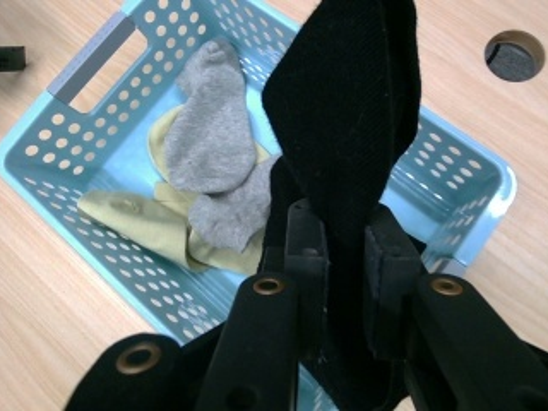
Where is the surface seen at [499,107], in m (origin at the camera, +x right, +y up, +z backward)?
(0.189, 0.083, -0.297)

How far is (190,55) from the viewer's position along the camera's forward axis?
34.4 cm

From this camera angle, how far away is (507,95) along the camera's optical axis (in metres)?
0.30

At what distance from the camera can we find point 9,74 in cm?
39.4

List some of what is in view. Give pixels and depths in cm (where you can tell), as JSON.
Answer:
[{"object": "blue perforated basket", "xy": [36, 146], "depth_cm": 29.1}, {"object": "sock", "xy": [345, 103]}]

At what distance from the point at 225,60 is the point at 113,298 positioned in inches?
8.97

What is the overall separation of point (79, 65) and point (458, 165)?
27.6 centimetres

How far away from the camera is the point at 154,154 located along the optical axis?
0.33m

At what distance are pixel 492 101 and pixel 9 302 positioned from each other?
45.5 centimetres

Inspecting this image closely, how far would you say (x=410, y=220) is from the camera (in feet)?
0.96

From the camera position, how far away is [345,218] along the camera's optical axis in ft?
0.30

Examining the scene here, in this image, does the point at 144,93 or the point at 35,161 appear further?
the point at 144,93

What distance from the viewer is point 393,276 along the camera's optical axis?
75 mm

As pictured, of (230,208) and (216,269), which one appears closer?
(230,208)

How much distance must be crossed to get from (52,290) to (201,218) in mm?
165

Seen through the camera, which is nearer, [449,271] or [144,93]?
[449,271]

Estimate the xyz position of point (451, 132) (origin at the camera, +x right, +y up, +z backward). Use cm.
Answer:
(10.9, 4.5, -22.1)

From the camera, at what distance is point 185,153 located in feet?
1.02
